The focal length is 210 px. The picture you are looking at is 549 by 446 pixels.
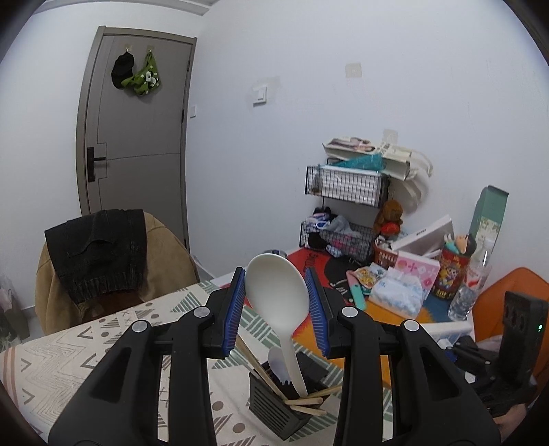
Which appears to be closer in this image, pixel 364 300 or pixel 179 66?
pixel 364 300

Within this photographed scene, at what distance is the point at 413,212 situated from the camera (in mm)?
606

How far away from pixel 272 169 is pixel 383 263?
0.652m

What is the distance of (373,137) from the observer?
648mm

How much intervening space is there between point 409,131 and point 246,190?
2.776 ft

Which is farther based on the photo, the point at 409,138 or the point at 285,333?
the point at 409,138

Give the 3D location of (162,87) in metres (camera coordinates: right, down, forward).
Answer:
(-0.844, -1.004, 1.204)

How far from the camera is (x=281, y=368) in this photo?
0.565ft

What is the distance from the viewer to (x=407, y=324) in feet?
0.208

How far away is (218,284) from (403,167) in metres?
0.596

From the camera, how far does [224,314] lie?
8.0 cm

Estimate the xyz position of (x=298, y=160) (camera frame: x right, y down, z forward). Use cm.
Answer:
(10.3, -25.4, 88.3)

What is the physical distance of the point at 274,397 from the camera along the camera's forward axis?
0.472ft

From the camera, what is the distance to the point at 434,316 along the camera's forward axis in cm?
38.1

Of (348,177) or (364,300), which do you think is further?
(348,177)

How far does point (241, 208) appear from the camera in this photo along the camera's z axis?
3.931 ft

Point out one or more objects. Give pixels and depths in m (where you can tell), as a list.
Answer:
- small white spork (276, 364): 0.175 m
- large white spoon (278, 295): 0.114 m
- black slotted utensil holder (281, 408)

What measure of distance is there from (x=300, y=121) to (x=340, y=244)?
53.4 centimetres
